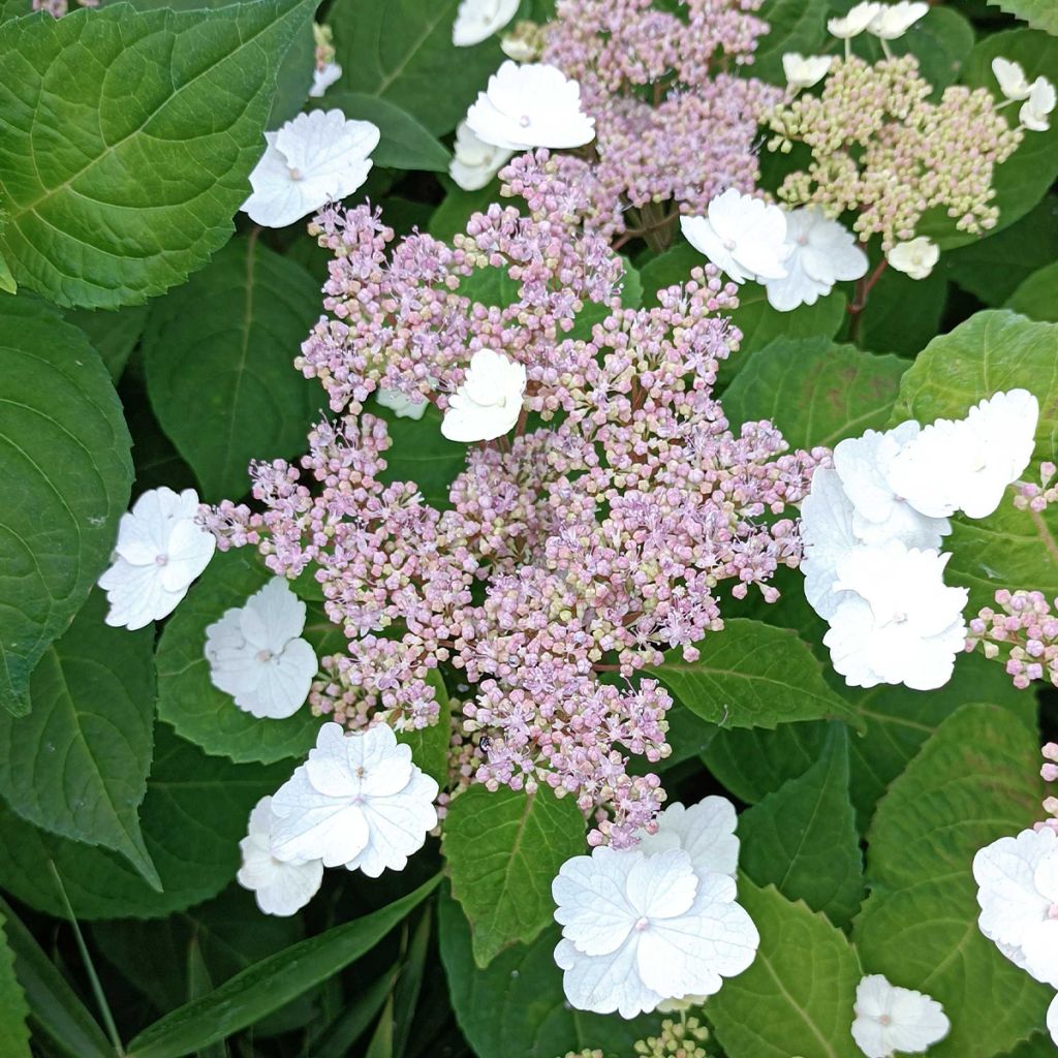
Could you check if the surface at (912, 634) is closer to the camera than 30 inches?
yes
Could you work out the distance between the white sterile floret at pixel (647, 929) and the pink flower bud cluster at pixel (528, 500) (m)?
0.078
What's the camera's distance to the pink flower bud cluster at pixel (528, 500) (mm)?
330
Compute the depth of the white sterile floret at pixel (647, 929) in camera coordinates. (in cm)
31.8
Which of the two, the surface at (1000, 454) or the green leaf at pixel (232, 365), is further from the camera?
green leaf at pixel (232, 365)
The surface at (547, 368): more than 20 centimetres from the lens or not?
yes
